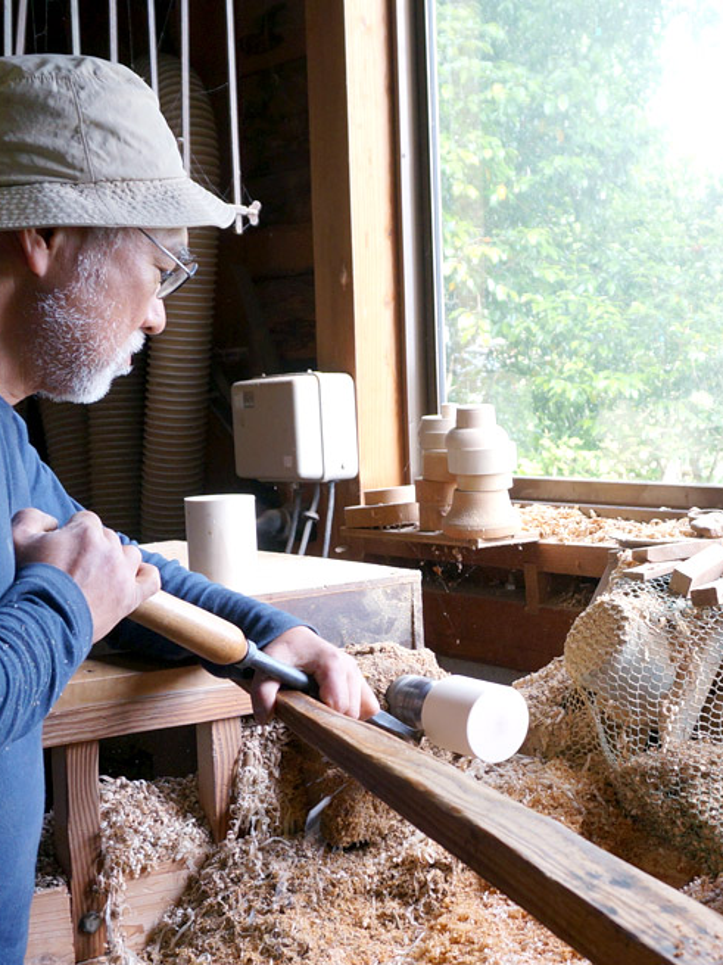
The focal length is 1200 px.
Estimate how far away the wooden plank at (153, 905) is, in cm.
178.6
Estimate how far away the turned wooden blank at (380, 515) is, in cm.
325.8
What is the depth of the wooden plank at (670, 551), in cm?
250.2
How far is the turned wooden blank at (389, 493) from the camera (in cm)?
331.2
